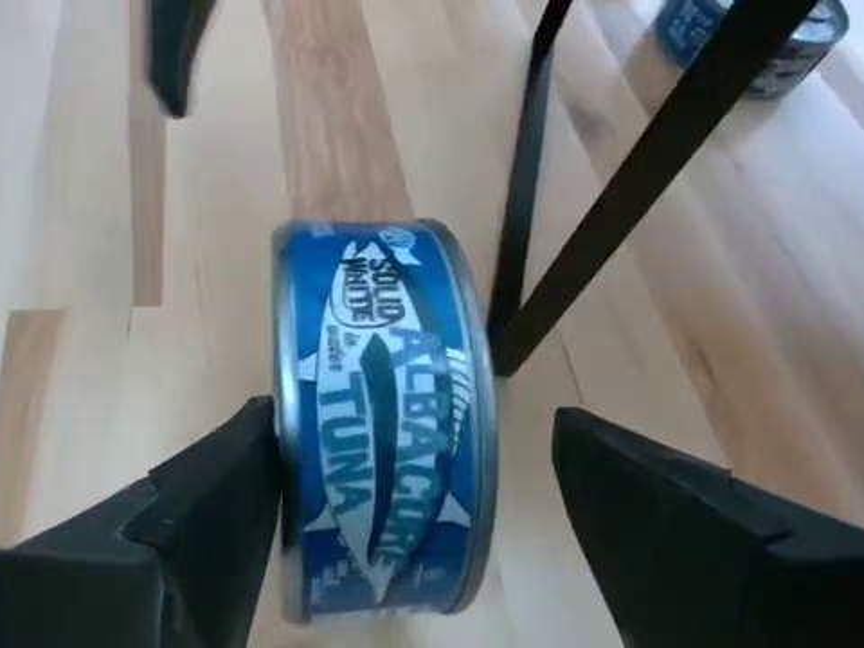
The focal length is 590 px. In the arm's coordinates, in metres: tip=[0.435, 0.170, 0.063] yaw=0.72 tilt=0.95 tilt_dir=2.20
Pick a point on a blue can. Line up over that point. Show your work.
Blue can: pixel (378, 423)
Spot straight below the gripper: (425, 428)
Offset right in the picture ~ -0.012 m
Offset up in the picture ~ -0.007 m
Picture right, in the arm's axes = (cos(yaw), sin(yaw)) = (cos(0.72), sin(0.72)) = (0.752, 0.659)
Picture up, in the arm's axes = (-sin(yaw), cos(yaw)) = (-0.659, 0.752)
Move = offset right * picture right + offset up * picture up = -0.012 * (0.752, 0.659) + (-0.007) * (-0.659, 0.752) = (-0.004, -0.013) m
New position = tip + move = (0.435, 0.170) + (-0.004, -0.013) = (0.431, 0.157) m
Distance to move = sqrt((-0.004)**2 + (-0.013)**2) = 0.014 m
Lined up to begin with (within 0.02 m)? 0.014 < 0.02, so yes
